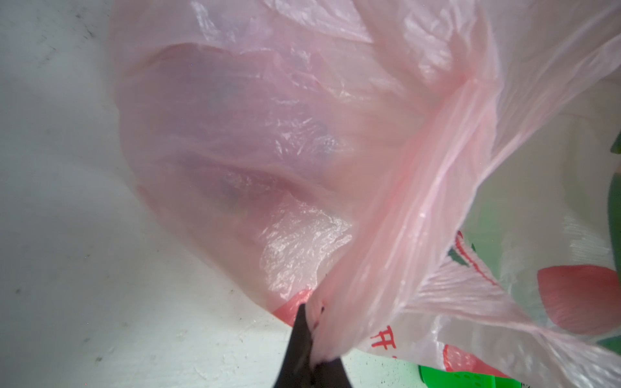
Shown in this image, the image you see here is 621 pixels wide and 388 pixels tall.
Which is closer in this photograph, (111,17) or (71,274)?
(71,274)

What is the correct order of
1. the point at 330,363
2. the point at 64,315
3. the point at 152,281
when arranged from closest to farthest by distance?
the point at 330,363 < the point at 64,315 < the point at 152,281

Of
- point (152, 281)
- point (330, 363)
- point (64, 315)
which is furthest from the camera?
point (152, 281)

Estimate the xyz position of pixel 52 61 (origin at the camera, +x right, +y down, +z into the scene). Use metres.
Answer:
(-0.129, -0.060, 0.109)

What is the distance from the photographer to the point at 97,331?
0.11m

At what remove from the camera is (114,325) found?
0.11 meters

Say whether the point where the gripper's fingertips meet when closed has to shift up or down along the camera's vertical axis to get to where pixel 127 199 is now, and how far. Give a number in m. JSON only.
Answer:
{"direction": "up", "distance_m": 0.046}

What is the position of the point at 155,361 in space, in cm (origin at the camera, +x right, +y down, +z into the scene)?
(-8.6, 9.0, 12.2)

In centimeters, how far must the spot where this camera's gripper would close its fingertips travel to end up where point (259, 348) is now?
10.1

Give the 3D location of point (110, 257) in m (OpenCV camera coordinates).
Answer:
(-0.105, 0.034, 0.115)

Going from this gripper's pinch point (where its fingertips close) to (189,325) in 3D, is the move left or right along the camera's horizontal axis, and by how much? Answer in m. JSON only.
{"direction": "left", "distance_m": 0.074}

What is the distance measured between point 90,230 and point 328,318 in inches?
4.91

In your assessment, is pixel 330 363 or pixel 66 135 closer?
pixel 330 363

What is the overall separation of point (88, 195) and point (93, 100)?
4.9 centimetres

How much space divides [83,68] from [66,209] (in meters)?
0.07

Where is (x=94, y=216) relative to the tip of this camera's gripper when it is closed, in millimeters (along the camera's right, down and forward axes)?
(-110, -38, 18)

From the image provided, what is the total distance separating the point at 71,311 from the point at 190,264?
5.3cm

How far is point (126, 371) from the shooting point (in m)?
0.11

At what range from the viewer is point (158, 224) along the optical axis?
131mm

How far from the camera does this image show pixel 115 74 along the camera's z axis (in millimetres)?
126

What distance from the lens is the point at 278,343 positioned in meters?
0.18

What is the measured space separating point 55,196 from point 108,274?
0.141ft

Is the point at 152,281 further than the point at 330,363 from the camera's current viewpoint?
Yes

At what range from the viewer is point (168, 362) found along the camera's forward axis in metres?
0.13

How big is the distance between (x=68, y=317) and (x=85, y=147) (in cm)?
7.7

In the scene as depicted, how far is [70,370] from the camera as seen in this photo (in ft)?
0.33

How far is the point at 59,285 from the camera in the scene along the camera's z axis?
0.332 ft
